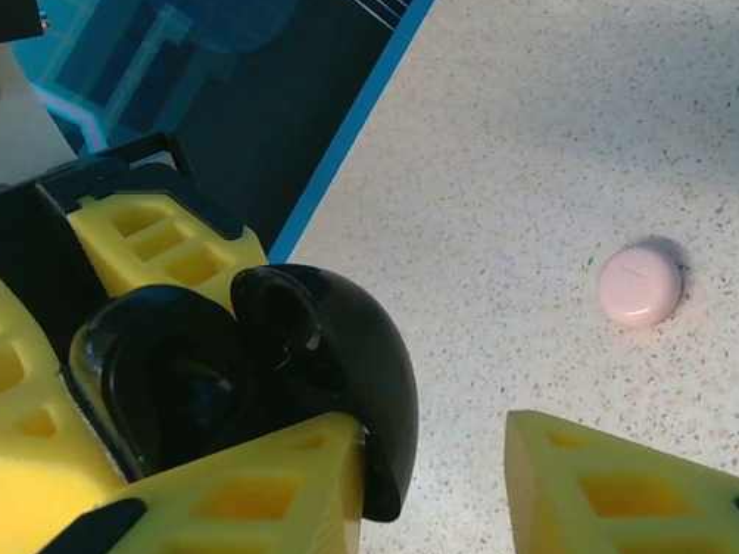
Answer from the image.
Operator: How wide should I open the fingers to get around the pink round case?
(A) 23 millimetres (B) 69 millimetres (C) 33 millimetres (D) 48 millimetres
Robot: D
Operator: Distance of the pink round case from the lens?
(A) 1022 millimetres (B) 330 millimetres (C) 701 millimetres (D) 481 millimetres
Robot: B
